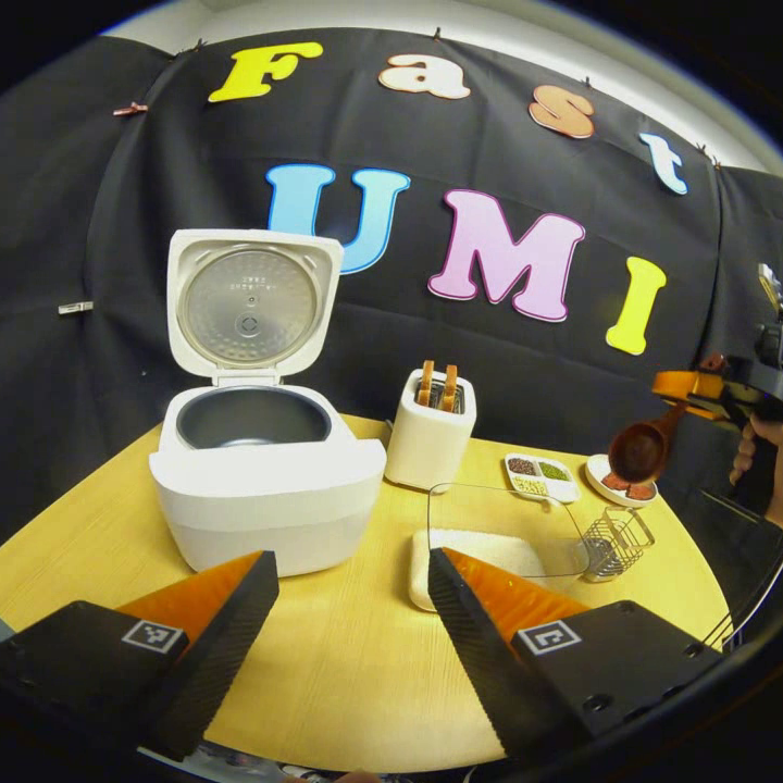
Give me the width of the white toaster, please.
123 mm.
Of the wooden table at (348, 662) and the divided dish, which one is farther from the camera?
The divided dish.
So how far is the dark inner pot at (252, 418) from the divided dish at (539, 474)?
569 mm.
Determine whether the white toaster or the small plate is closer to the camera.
The white toaster.
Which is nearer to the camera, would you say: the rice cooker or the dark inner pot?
The rice cooker.
